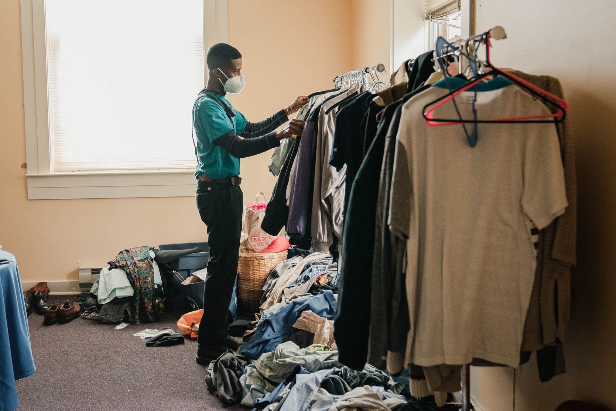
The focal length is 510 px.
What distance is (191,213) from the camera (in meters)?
4.23

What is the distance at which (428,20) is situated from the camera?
9.69 ft

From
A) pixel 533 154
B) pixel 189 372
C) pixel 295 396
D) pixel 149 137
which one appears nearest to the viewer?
pixel 533 154

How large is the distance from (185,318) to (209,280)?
2.58 feet

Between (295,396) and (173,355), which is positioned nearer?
(295,396)

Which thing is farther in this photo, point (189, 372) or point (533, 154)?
point (189, 372)

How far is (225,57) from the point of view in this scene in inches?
105

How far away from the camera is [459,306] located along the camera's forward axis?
1.22 meters

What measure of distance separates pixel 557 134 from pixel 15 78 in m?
4.12

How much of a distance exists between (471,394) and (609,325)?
0.82m

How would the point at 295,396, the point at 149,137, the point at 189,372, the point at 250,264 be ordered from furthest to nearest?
the point at 149,137, the point at 250,264, the point at 189,372, the point at 295,396

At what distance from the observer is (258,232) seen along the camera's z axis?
352cm

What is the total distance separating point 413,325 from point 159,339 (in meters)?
2.26

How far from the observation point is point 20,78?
398 centimetres

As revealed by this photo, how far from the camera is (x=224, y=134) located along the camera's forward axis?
2531 millimetres

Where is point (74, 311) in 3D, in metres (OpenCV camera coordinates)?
(-1.67, 0.76, 3.58)

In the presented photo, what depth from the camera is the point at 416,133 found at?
121 centimetres

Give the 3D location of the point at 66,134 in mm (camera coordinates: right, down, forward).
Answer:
(-1985, -582, 4096)

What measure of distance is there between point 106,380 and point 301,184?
1.49m

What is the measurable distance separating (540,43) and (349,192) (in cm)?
70

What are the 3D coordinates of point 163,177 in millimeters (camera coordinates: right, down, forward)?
(-1192, -232, 4161)

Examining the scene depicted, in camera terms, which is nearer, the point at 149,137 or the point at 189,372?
the point at 189,372

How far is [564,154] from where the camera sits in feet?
3.99
